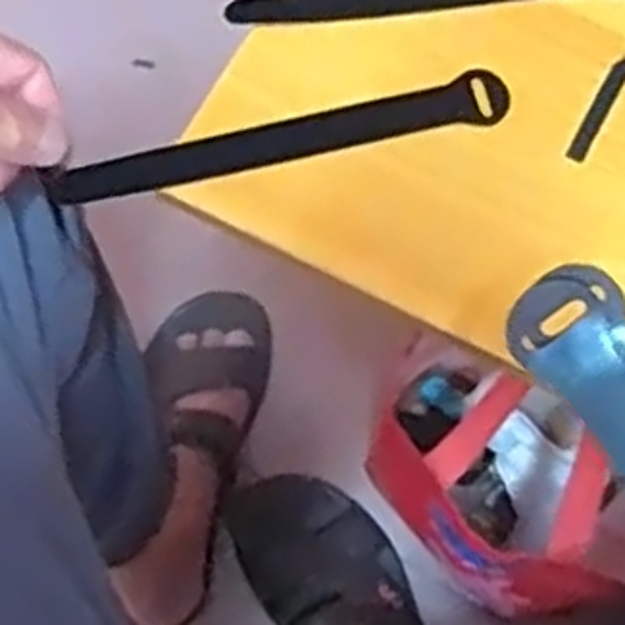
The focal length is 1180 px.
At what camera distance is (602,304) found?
31.8 centimetres

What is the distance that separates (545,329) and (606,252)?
0.626 ft

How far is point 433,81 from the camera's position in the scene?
51.7cm

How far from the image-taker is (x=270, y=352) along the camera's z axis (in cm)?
97.6

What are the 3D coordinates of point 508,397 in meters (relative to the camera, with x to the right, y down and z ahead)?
(0.123, 0.052, 0.747)

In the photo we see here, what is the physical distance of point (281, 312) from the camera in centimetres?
98.1

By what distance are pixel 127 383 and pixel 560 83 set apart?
12.76 inches

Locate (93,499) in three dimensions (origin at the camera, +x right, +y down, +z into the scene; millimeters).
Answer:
(-133, 112, 761)

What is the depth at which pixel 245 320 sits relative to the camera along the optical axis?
3.247 feet

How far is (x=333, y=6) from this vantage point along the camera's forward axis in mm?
528

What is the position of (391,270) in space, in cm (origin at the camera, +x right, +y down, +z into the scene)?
(3.3, -1.8, 49.4)

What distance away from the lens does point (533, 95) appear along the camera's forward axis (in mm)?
517

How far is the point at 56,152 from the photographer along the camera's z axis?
49.4cm

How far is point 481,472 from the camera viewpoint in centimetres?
97.4

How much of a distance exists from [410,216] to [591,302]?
191 millimetres
